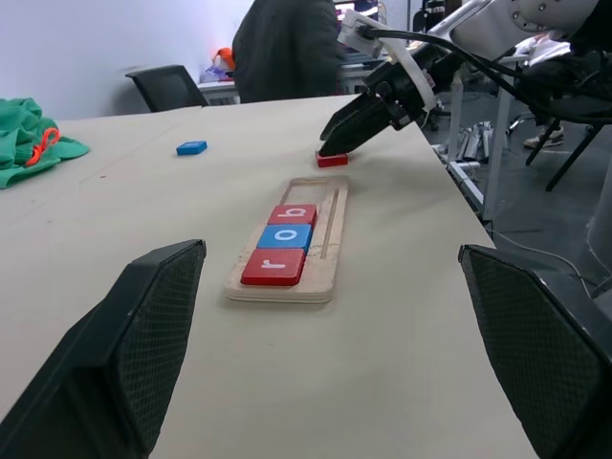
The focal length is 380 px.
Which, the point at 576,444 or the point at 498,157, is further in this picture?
the point at 498,157

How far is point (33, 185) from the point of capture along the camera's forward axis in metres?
0.42

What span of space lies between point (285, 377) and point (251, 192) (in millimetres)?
209

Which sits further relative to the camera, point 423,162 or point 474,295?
point 423,162

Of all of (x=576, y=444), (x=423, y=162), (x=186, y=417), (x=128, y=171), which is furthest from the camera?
(x=128, y=171)

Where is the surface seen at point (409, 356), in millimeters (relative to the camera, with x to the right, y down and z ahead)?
(42, 51, 154)

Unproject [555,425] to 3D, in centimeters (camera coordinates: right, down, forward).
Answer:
(4.3, 3.4, 6.4)

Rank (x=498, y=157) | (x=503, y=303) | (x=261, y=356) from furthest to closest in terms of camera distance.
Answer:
(x=498, y=157) → (x=261, y=356) → (x=503, y=303)

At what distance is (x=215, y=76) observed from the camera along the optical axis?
154.4 cm

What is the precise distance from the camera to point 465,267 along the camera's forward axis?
10.2cm

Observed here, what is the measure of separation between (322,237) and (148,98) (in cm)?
90.5

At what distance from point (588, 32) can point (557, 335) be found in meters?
0.32

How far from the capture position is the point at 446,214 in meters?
0.27

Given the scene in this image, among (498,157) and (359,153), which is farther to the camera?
(498,157)

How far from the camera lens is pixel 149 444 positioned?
2.64 inches

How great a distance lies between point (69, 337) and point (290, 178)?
0.30 metres

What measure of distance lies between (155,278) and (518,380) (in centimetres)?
7.4

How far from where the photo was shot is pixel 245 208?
30.5 cm

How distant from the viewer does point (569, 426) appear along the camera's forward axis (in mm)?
61

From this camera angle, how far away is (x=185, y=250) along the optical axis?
0.293 ft

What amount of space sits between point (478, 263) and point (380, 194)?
0.704 feet

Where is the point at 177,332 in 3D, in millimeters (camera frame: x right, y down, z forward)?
(-28, 22, 81)

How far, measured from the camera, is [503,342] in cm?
8.1
